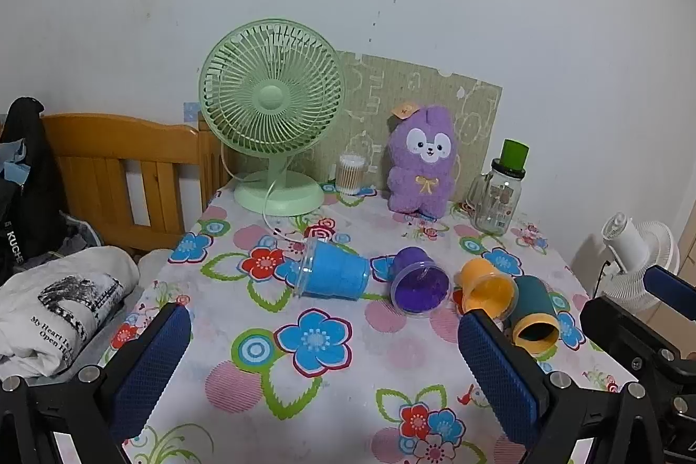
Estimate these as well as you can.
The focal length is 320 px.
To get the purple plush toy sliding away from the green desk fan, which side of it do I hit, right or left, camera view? Left.
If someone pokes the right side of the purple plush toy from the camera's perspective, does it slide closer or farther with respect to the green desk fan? Closer.
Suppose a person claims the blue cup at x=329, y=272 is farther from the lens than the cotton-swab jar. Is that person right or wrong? Wrong.
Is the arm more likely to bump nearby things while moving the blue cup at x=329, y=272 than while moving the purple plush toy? No.
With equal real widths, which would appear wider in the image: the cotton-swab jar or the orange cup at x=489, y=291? The orange cup.
